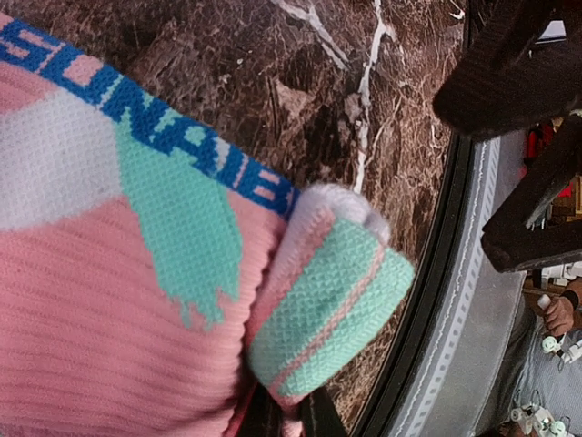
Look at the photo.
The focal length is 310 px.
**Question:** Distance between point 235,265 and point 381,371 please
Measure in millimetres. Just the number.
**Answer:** 139

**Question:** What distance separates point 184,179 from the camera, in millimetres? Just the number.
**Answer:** 63

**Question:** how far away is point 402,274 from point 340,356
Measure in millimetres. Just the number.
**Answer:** 25

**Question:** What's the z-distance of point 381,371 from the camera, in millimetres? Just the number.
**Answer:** 162

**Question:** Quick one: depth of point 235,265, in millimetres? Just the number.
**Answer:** 69

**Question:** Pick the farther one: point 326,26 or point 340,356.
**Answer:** point 326,26

